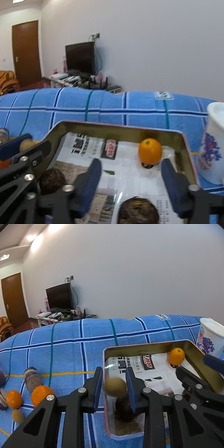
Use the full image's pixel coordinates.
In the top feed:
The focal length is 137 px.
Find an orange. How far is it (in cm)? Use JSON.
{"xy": [150, 153], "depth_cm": 17.3}
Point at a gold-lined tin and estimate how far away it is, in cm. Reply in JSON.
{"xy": [112, 126], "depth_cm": 20.5}
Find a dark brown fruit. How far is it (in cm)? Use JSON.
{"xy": [53, 181], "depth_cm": 13.2}
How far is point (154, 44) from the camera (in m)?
1.063
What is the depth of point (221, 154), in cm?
13.7
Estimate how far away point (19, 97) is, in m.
0.271
